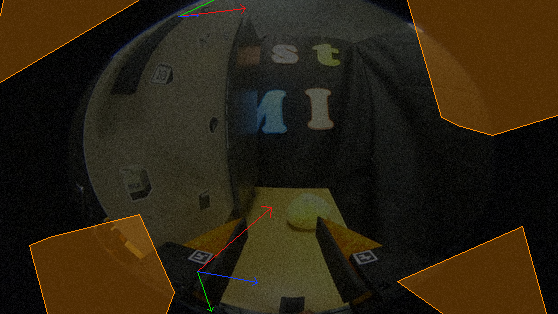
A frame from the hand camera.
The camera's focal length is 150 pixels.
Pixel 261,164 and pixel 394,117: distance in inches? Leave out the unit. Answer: 30.2
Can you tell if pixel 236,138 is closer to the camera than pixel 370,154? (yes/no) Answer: Yes
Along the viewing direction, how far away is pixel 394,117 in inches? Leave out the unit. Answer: 20.6
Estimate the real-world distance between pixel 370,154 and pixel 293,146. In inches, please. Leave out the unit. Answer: 17.2
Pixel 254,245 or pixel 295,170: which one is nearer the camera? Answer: pixel 254,245
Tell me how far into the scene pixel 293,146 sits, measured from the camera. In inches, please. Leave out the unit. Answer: 29.0
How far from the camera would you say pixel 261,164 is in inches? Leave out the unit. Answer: 29.3
